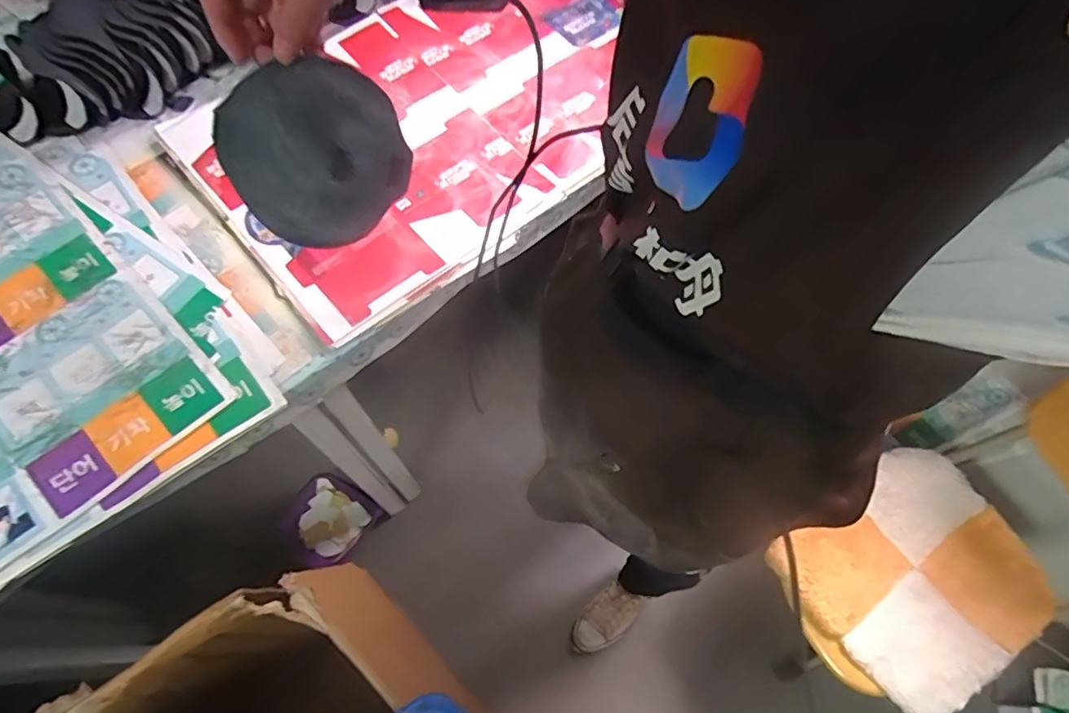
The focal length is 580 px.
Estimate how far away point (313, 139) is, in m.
0.477
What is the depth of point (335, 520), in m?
1.343
